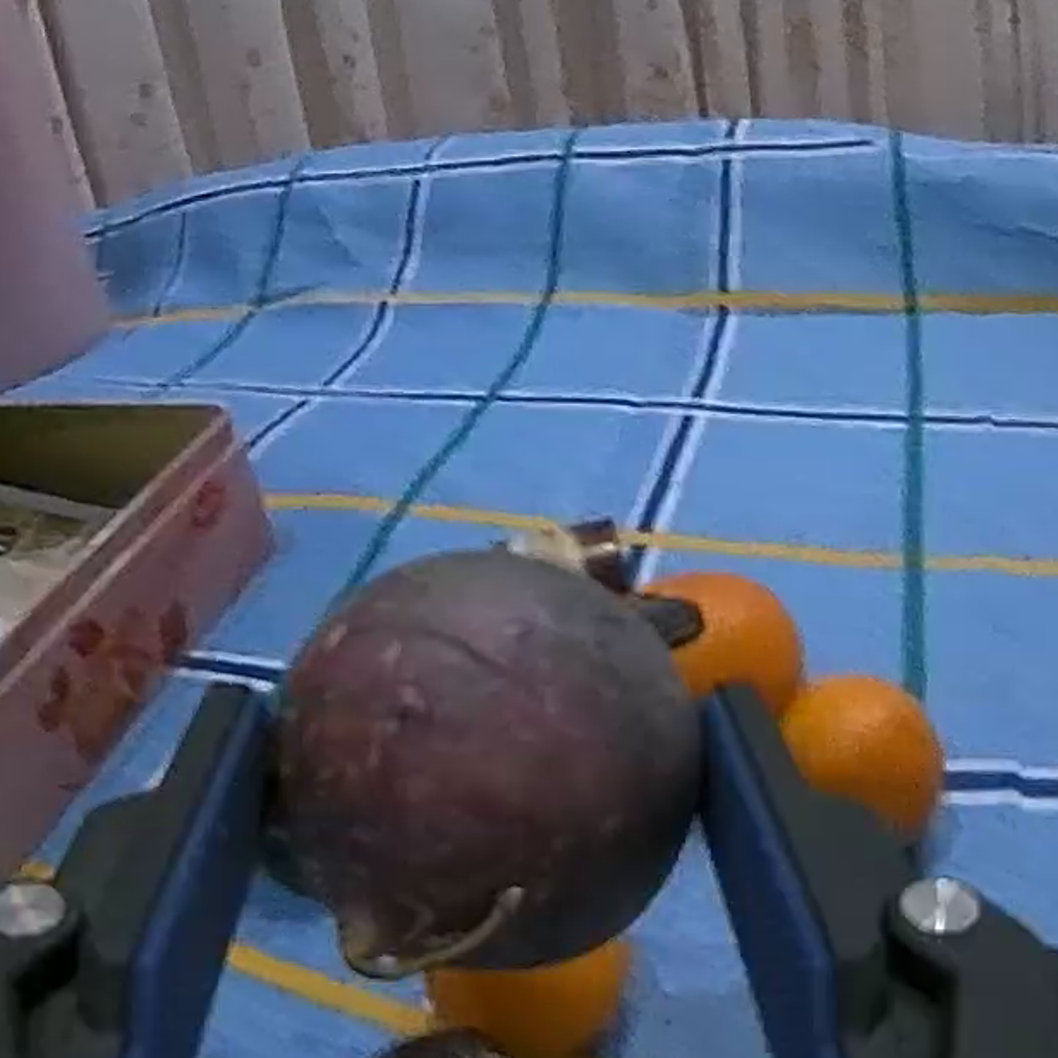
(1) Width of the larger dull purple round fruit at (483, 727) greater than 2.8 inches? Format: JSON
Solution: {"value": false}
